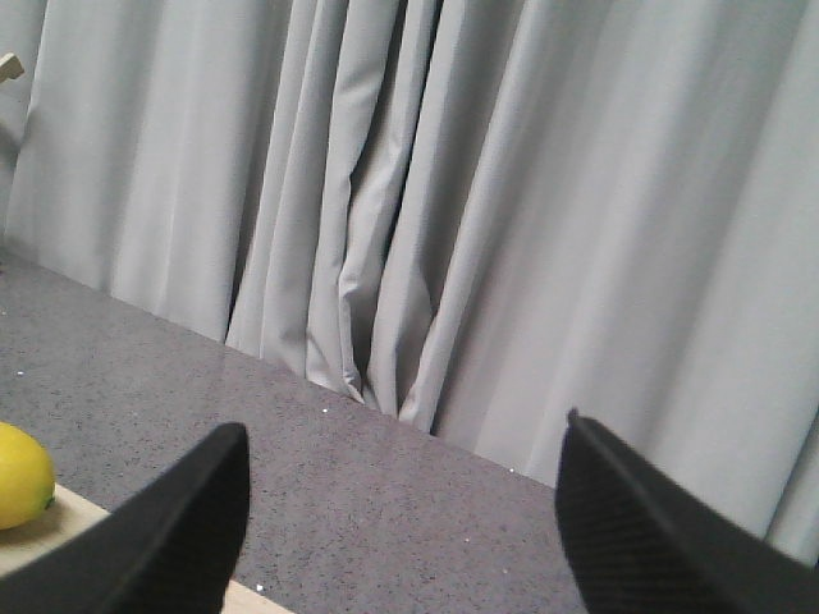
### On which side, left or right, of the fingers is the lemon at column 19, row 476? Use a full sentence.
Compared with the jaws, the lemon at column 19, row 476 is off to the left.

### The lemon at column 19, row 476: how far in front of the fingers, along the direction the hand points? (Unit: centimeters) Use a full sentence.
The axial distance from the jaws to the lemon at column 19, row 476 is 22.7 centimeters.

